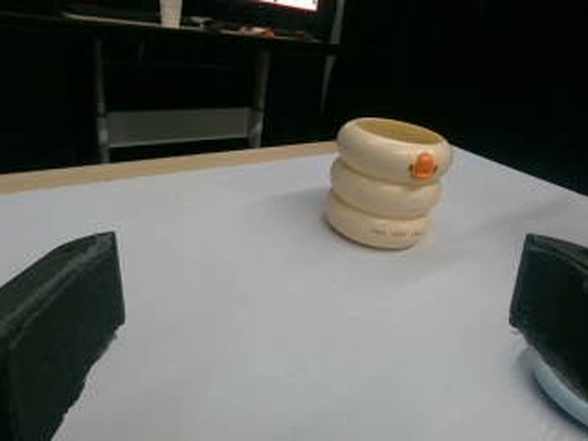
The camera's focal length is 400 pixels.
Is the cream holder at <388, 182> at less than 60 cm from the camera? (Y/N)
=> Y.
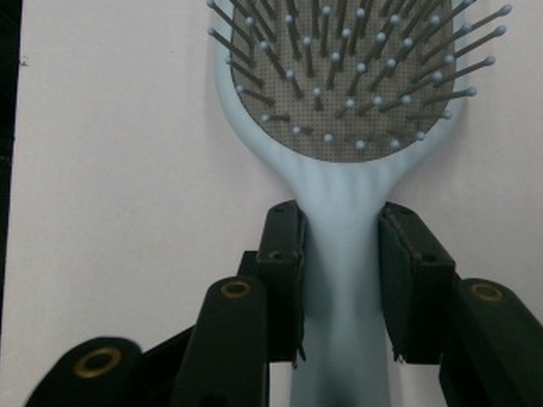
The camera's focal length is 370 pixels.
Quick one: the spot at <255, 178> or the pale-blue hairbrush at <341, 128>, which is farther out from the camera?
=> Farther: the spot at <255, 178>
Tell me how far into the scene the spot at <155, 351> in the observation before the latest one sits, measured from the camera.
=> That's 22.5 cm.
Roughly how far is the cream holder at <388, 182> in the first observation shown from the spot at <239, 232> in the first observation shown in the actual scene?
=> 13.6 cm
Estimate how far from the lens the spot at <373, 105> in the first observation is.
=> About 170.4 cm.
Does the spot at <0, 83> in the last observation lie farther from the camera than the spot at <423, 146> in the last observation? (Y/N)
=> Y.
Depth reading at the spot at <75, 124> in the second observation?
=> The spot at <75, 124> in the second observation sits about 12.4 cm away.
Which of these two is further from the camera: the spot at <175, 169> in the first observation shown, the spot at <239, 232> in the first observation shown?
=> The spot at <175, 169> in the first observation shown is further.
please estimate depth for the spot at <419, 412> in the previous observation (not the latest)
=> The depth is 22.0 cm.
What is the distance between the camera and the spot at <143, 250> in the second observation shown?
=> Estimated at 11.7 cm.
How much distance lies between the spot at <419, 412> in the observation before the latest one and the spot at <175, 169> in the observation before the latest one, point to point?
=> Around 36.8 cm, point to point.
